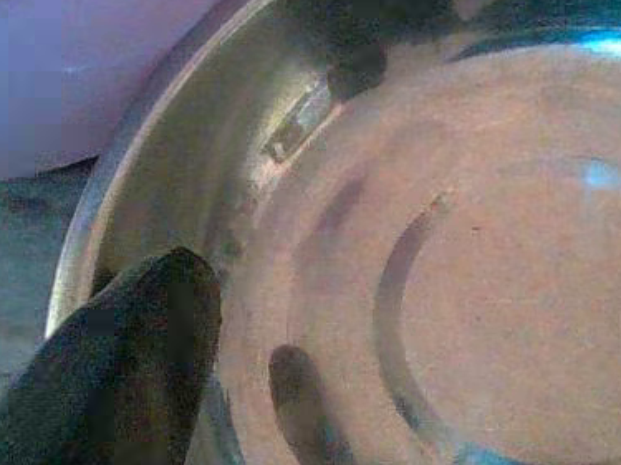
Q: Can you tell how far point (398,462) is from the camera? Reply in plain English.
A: The distance between the lens and point (398,462) is 99 mm.
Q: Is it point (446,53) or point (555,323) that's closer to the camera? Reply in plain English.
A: When point (446,53) and point (555,323) are compared by distance to the camera, the closer is point (555,323).
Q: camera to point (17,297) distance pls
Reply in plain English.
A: The estimated depth of point (17,297) from the camera is 133 mm.
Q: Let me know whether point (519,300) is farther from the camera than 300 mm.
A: no
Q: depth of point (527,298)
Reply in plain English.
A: Point (527,298) is at a depth of 107 mm.
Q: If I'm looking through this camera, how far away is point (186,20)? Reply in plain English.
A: The camera is separated from point (186,20) by 123 mm.
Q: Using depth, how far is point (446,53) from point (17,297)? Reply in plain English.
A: From point (446,53) to point (17,297) it is 94 mm.
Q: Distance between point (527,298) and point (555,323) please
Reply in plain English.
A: The distance separating point (527,298) and point (555,323) is roughly 6 mm.
